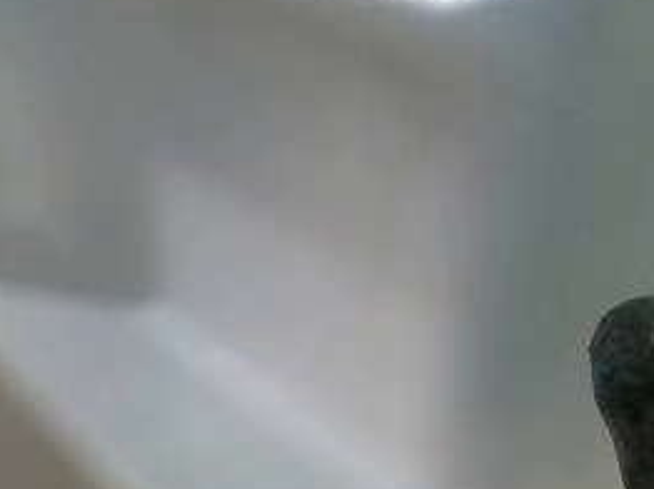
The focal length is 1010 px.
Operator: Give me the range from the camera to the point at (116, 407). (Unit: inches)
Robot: 15.1
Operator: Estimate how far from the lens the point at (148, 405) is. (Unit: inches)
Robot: 15.1
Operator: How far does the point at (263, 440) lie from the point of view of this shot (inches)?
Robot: 14.3
